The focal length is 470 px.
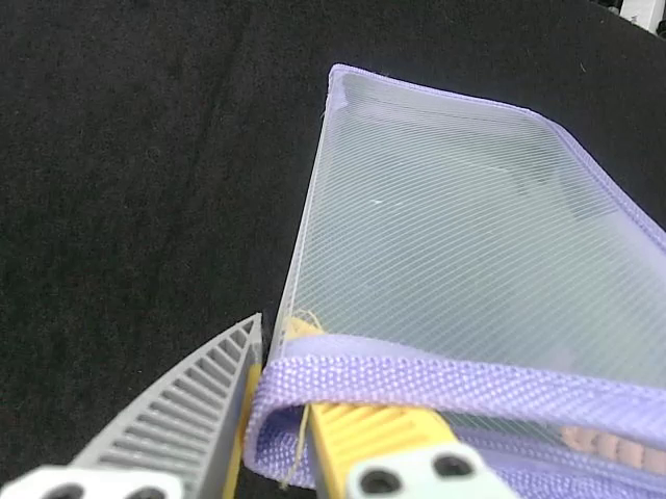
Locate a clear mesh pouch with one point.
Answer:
(458,239)

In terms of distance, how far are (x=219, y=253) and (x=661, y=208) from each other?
24.4cm

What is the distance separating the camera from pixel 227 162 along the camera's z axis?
0.772ft

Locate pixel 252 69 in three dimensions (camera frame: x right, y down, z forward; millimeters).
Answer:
(-41, -93, 241)

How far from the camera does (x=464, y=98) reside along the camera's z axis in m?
0.254

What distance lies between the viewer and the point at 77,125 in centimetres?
22.8

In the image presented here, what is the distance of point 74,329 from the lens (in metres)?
0.220

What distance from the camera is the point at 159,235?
228 millimetres

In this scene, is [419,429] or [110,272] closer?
[419,429]

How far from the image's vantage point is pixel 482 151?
0.824ft

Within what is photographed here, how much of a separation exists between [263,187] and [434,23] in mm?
130

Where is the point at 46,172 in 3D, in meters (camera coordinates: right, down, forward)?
(-0.136, -0.037, 0.224)

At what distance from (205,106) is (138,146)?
0.124ft

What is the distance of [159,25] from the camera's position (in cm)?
23.8

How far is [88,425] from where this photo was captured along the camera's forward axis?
8.55 inches

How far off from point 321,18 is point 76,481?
0.240 meters

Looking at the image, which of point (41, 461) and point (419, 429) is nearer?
point (419, 429)
